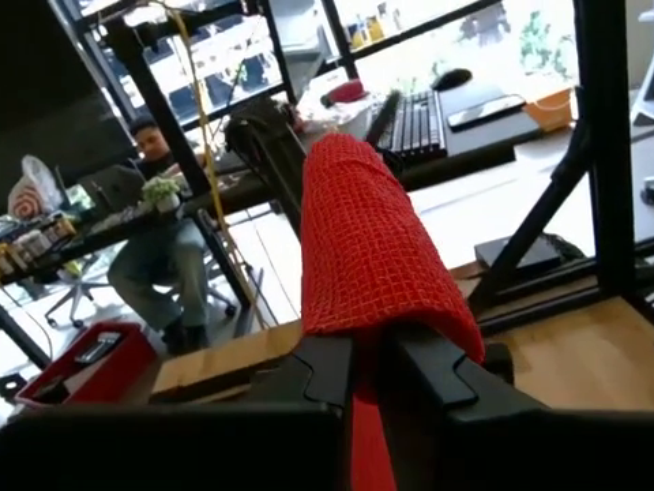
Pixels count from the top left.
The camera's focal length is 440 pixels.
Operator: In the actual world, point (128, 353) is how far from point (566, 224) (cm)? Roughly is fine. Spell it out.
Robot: Two hundred twenty centimetres
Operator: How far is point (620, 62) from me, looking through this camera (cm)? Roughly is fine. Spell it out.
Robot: Forty-five centimetres
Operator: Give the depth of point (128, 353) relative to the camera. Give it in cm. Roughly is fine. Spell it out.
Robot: Two hundred twenty-eight centimetres
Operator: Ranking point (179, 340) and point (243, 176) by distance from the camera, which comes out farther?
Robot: Point (179, 340)
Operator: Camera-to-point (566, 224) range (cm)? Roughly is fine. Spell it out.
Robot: Seventy-five centimetres
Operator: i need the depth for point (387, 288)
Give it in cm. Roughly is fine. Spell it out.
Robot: Nine centimetres
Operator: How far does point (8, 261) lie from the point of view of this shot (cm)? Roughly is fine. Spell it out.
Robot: One hundred ninety-two centimetres
